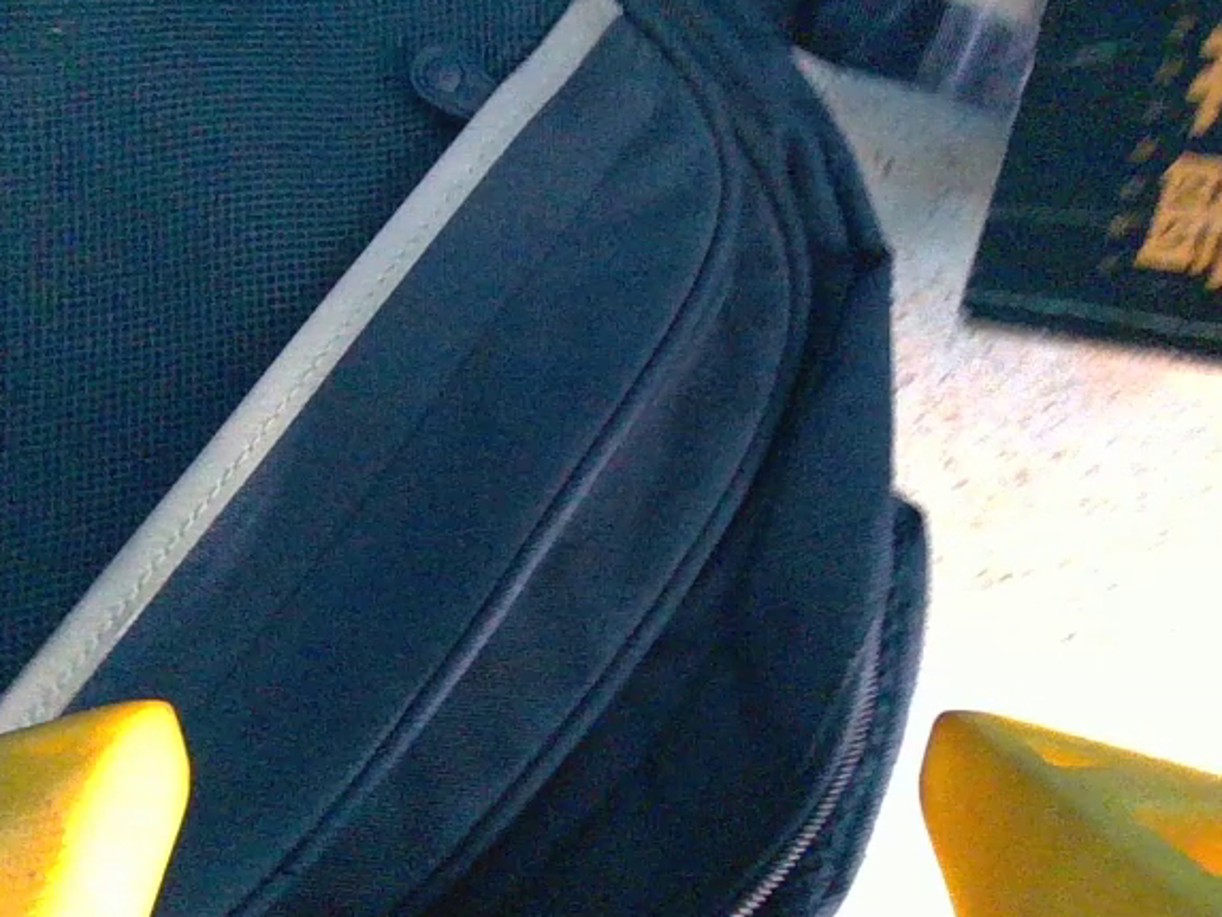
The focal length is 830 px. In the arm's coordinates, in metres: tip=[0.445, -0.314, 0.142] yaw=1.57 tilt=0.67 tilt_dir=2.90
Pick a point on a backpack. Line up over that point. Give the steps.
Backpack: at (391, 365)
Spot straight below the gripper: (485, 684)
Error right in the picture ≈ -0.021 m
Error up in the picture ≈ 0.061 m
Picture right, in the arm's axes = (cos(yaw), sin(yaw)) = (cos(1.57), sin(1.57)) = (0.001, 1.000)
Picture up, in the arm's axes = (-sin(yaw), cos(yaw)) = (-1.000, 0.001)
Move = error right × picture right + error up × picture up = -0.021 × (0.001, 1.000) + 0.061 × (-1.000, 0.001) = (-0.061, -0.021) m
Target = tip + move = (0.445, -0.314) + (-0.061, -0.021) = (0.384, -0.335) m
Length of the move = √((-0.061)² + (-0.021)²) = 0.065 m
Lined up to begin with (within 0.02 m)? 0.065 ≥ 0.02, so no
